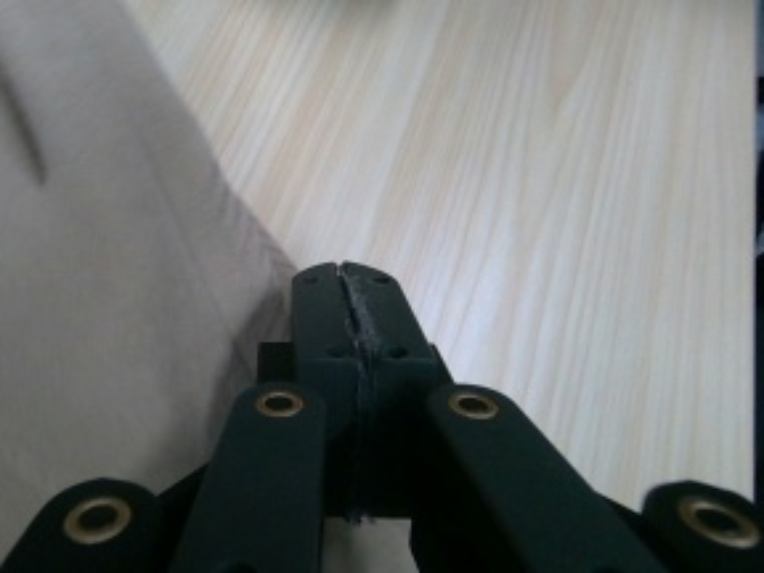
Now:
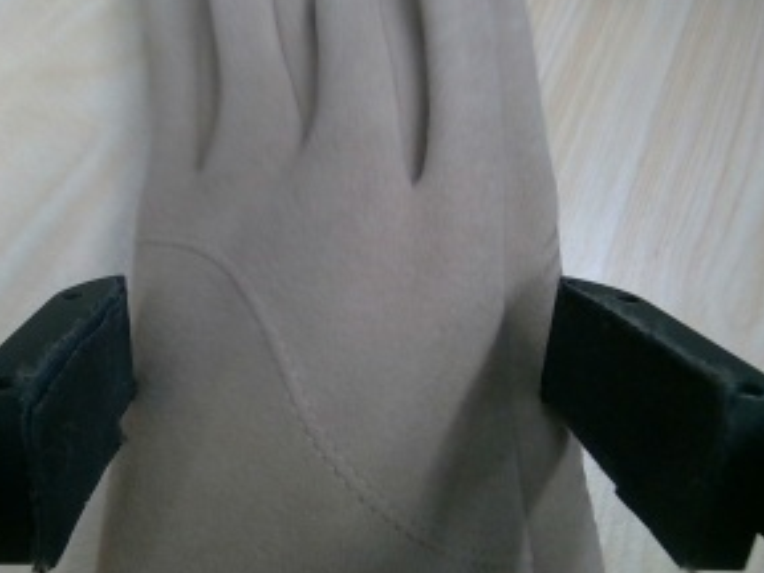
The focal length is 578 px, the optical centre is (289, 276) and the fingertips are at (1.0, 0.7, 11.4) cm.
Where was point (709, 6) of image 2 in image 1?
[450, 58]
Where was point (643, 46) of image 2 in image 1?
[375, 111]
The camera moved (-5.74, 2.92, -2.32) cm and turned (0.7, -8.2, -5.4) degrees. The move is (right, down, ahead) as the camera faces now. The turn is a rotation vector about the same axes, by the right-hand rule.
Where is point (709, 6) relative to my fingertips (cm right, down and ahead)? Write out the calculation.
In image 1: (450, 58)
Lens distortion: small
With the camera's turn undone = (450, 58) rotated by (-0.7, 8.2, 5.4) degrees = (563, 75)
Disparity in x = 563 − 709 = -146 px
Pixels from centre = 563 − 289 = 274 px
Depth = (focal length × move right − pixels from centre × move ahead) ÷ disparity = (578 × (-5.74) − 274 × (-2.32)) ÷ (-146) = (-3317.72 − (-635.68)) ÷ (-146) = -2682.04 ÷ (-146) = 18.4 cm
Right of the camera ≈ 13.5 cm
Down from the camera ≈ -8.7 cm
From the fingertips = (right, down, depth) − fingertips = (13.5, -8.7, 18.4) − (1.0, 0.7, 11.4) = (12.5, -9.4, 7.0) cm
Between the fingers? no
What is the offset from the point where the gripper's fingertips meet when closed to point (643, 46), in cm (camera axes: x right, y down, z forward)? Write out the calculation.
In image 1: (375, 111)
Lens distortion: small
With the camera's turn undone = (375, 111) rotated by (-0.7, 8.2, 5.4) degrees = (477, 126)
Disparity in x = 477 − 643 = -166 px
Pixels from centre = 477 − 289 = 188 px
Depth = (focal length × move right − pixels from centre × move ahead) ÷ disparity = (578 × (-5.74) − 188 × (-2.32)) ÷ (-166) = (-3317.72 − (-436.16)) ÷ (-166) = -2881.56 ÷ (-166) = 17.4 cm
Right of the camera ≈ 10.8 cm
Down from the camera ≈ -7.0 cm
From the fingertips = (right, down, depth) − fingertips = (10.8, -7.0, 17.4) − (1.0, 0.7, 11.4) = (9.8, -7.7, 6.0) cm
Between the fingers? no
